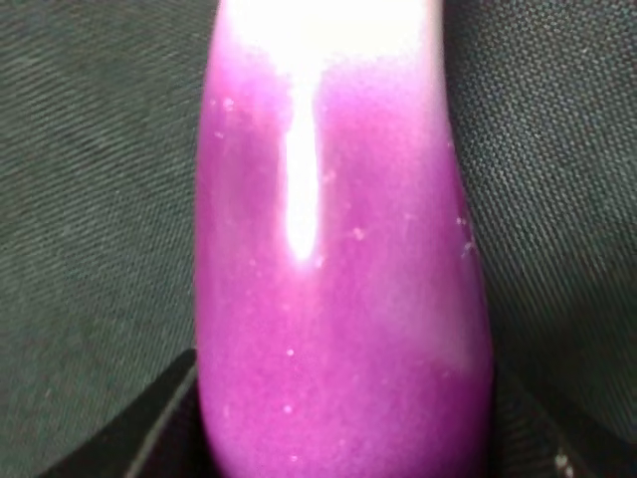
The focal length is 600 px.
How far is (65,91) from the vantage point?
6.23 inches

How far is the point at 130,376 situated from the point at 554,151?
0.437 ft

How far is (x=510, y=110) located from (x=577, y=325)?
0.209 ft

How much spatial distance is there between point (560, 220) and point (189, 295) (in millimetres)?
105

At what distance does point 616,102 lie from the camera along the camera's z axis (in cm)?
15.8

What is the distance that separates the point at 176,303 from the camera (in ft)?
0.563

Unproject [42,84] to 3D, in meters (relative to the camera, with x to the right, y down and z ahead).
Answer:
(-0.071, -0.039, 0.158)

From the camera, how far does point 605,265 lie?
6.62 inches

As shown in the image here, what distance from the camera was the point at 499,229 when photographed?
16.7cm

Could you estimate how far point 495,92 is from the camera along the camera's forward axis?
6.25 inches

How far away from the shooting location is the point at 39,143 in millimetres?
161

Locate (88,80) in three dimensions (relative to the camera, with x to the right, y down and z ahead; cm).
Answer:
(-5.9, -4.0, 15.8)

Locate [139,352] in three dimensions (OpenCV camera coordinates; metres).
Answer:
(-0.051, 0.033, 0.174)

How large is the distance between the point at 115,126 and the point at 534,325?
127mm

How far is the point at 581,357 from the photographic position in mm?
174

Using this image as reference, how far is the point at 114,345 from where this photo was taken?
0.567 ft

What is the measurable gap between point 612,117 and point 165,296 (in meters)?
0.129
